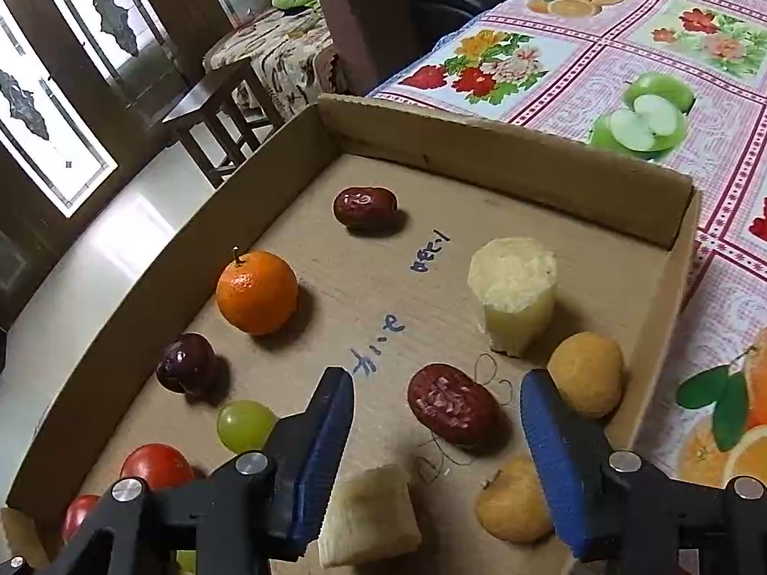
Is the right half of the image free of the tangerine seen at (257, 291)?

yes

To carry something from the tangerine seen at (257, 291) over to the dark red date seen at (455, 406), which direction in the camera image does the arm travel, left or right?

right

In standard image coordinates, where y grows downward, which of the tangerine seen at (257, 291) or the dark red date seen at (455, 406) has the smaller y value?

the tangerine

